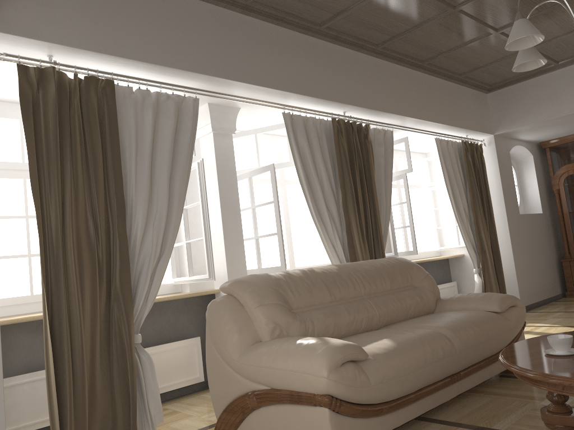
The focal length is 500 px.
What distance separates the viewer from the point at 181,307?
13.3 ft

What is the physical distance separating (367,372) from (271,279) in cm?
87

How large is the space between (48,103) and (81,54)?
37cm

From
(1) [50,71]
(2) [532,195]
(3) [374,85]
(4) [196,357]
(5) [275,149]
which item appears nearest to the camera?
(1) [50,71]

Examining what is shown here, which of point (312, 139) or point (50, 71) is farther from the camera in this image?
point (312, 139)

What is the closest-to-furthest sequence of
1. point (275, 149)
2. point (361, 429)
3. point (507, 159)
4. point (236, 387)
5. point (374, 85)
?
point (361, 429)
point (236, 387)
point (374, 85)
point (275, 149)
point (507, 159)

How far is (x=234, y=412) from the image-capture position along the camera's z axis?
8.51 feet

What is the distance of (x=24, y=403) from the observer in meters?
3.10

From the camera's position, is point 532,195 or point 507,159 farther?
point 532,195

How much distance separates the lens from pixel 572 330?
4.76 m

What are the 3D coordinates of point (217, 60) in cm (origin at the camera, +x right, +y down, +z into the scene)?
(-49, -110, 354)

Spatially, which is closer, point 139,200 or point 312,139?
point 139,200

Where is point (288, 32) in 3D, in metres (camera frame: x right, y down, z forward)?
(0.02, -1.50, 4.10)

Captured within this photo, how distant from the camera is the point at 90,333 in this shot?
2779 mm

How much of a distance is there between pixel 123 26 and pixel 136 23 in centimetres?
10

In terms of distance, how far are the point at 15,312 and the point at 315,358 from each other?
7.40 ft

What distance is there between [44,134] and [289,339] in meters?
1.75

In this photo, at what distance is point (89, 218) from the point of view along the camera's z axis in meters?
2.87

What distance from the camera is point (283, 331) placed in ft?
8.88

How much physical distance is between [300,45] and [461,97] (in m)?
2.74

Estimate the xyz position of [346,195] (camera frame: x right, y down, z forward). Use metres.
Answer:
(0.53, -0.17, 4.45)

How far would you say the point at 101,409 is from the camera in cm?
280

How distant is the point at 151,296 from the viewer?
3110 mm
